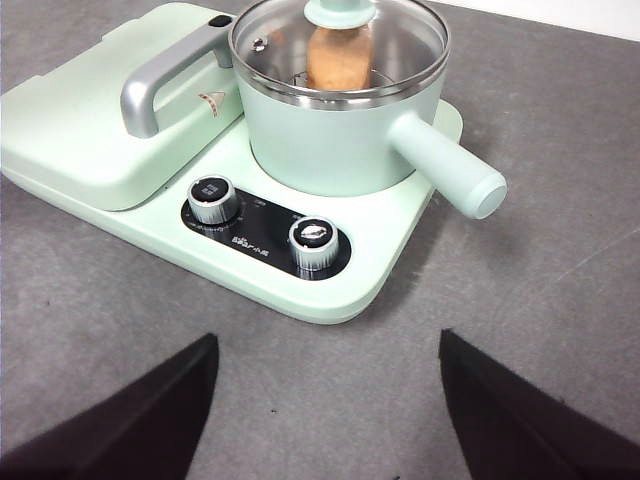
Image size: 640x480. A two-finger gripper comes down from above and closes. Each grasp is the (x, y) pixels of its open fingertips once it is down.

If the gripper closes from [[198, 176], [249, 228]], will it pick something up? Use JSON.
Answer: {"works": true}

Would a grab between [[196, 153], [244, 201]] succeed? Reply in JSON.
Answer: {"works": false, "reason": "slips"}

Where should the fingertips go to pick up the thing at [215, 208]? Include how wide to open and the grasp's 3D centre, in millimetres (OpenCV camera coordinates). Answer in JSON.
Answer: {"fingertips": [[185, 181], [245, 232]], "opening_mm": 75, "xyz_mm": [-85, -24, 337]}

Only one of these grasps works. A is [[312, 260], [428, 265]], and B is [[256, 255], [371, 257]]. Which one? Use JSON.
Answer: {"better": "B", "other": "finger_hits_object"}

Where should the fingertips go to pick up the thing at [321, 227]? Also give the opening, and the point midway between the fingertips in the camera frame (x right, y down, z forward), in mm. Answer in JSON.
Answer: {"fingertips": [[274, 249], [352, 246]], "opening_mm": 54, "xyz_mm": [-10, 7, 312]}

